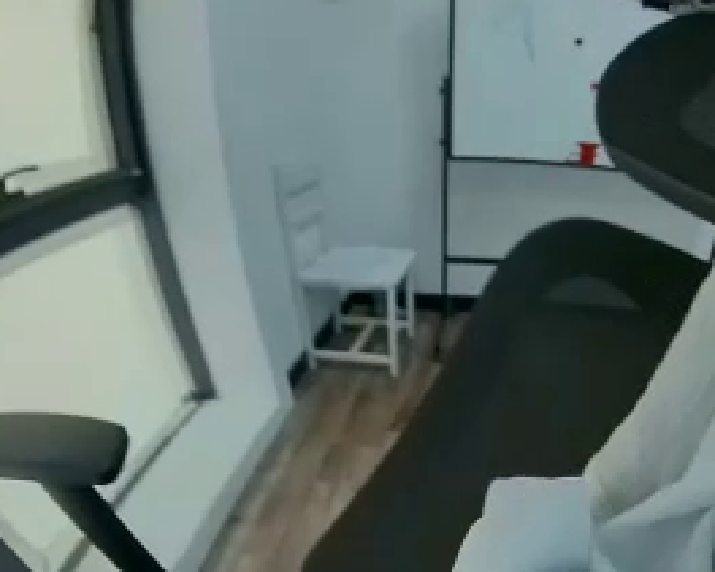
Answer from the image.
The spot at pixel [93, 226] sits 113 centimetres from the camera.
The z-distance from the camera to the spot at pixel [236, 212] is 125 centimetres.
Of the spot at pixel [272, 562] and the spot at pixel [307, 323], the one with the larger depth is the spot at pixel [307, 323].
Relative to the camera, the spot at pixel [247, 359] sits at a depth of 141 centimetres.
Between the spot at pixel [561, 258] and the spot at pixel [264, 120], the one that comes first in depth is the spot at pixel [561, 258].
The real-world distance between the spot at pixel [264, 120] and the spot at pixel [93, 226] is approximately 62 centimetres.
